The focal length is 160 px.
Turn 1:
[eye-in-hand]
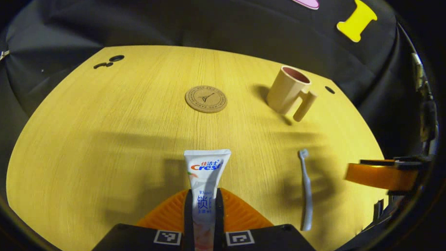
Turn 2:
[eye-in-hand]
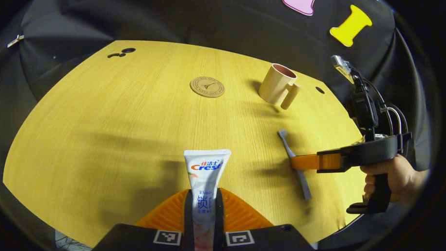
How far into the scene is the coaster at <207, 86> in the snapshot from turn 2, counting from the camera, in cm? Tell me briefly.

38.5 cm.

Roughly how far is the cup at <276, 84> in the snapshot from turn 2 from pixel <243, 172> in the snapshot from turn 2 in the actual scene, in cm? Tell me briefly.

26.3 cm or so.

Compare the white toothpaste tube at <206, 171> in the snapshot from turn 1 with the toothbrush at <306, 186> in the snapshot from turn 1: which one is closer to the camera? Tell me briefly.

The closer one is the white toothpaste tube.

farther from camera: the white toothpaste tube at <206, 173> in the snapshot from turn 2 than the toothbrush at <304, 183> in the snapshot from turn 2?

No

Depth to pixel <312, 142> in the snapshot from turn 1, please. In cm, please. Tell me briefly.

The camera is 30.6 cm from pixel <312, 142> in the snapshot from turn 1.

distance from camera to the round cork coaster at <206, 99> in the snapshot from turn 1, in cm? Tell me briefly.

Maybe 32.1 cm.

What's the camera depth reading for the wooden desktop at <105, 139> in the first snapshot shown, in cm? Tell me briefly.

Around 20.0 cm.

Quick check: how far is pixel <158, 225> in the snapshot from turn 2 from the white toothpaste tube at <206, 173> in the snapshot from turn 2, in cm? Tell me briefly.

7.6 cm or so.

